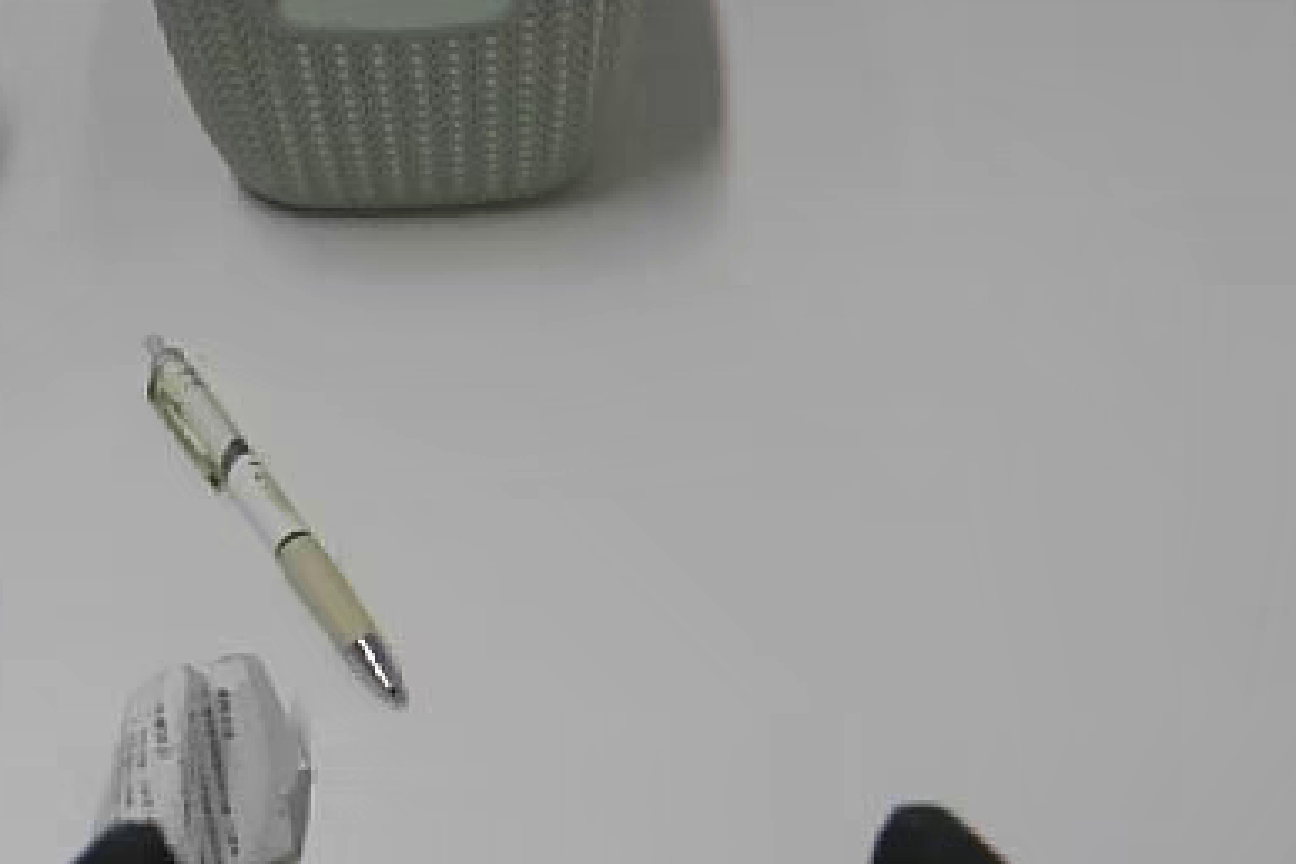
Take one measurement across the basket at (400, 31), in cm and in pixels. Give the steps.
Real span ≈ 13.2 cm
Opposite edges: (165, 33), (631, 33)
Span in the image = 631 − 165 = 466 px
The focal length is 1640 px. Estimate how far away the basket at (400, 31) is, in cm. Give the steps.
Depth = focal length × real span / span in the image = 1640 × 13.2 / 466 = 46.5 cm
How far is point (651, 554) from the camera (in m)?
0.430
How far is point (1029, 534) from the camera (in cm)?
43.2
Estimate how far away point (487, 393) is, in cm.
46.6
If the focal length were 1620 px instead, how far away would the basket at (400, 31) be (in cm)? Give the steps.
Depth = focal length × real span / span in the image = 1620 × 13.2 / 466 = 45.9 cm
